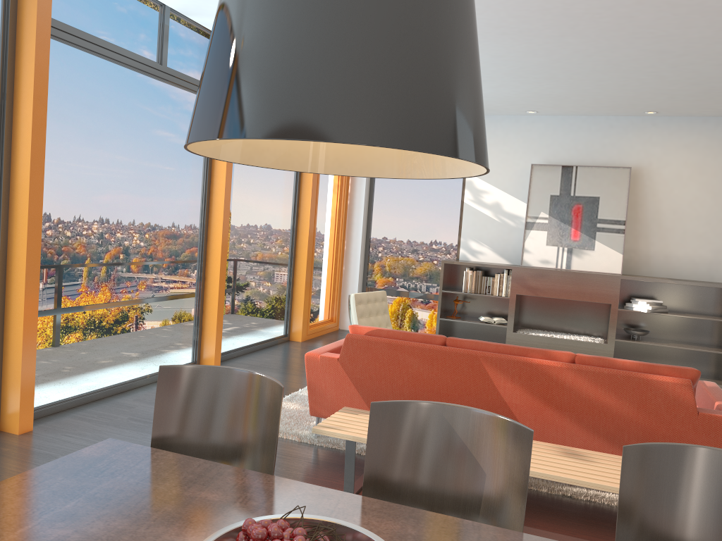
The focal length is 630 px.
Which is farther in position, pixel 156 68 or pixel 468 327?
pixel 468 327

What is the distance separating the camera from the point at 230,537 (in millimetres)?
1363

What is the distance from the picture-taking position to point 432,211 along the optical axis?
884cm

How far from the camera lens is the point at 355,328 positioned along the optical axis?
410 cm

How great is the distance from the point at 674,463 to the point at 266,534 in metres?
1.11

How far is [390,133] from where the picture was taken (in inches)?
36.4

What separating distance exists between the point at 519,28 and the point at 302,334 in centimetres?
455

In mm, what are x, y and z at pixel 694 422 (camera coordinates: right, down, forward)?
(1803, 850, 3377)

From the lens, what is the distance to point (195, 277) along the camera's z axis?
237 inches

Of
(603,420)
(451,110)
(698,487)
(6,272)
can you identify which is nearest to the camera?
(451,110)

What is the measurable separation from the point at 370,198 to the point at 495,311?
2423 mm

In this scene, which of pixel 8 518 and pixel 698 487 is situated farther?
pixel 698 487

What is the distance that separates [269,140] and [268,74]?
461 millimetres

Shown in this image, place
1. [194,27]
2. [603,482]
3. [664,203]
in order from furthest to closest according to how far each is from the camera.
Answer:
[664,203] → [194,27] → [603,482]

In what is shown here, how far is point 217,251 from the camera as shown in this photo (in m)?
6.04

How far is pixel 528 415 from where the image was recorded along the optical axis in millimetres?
3703

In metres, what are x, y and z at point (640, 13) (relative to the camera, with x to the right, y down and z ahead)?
(1.97, -1.78, 4.41)

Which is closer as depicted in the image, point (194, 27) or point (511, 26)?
point (511, 26)

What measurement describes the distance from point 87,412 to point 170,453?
9.62 feet

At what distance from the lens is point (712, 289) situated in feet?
24.5

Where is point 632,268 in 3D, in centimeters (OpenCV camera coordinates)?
(342, 5, 790)

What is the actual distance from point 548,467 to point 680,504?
1.53m

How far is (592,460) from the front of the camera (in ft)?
10.8
